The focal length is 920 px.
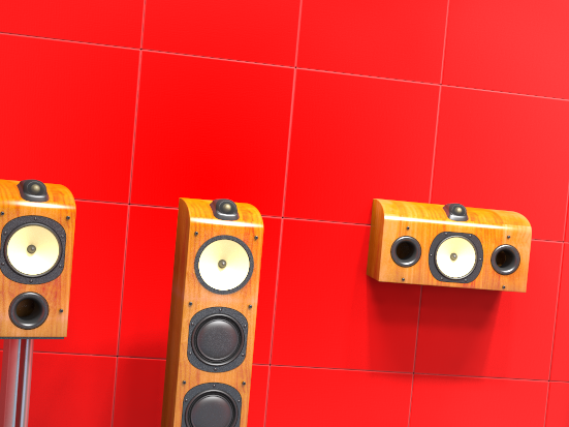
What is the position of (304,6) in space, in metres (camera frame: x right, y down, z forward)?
(0.07, -0.68, 3.07)

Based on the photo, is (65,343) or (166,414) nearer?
(166,414)

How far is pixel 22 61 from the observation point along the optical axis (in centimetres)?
300

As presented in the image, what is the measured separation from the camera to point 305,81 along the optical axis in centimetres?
307

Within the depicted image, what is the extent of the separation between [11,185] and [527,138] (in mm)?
1694

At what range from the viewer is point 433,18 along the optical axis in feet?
10.2

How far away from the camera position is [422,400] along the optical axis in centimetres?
314

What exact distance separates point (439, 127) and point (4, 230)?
1458 mm

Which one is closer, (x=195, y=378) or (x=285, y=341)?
(x=195, y=378)

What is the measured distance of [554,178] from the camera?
316cm

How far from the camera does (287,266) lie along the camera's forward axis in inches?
122

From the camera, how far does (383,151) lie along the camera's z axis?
3106 millimetres

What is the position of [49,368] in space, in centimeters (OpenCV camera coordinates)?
(-76, 50, 303)

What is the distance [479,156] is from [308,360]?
36.1 inches

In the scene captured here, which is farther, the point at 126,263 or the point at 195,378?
the point at 126,263

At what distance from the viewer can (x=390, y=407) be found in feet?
10.3

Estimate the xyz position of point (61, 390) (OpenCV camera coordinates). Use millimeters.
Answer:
(-721, 575, 3041)

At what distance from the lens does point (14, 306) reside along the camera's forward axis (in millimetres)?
2467

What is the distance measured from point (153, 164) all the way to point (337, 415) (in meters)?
1.04

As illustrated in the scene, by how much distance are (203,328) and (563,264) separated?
1379 mm

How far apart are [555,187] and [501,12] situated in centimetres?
63
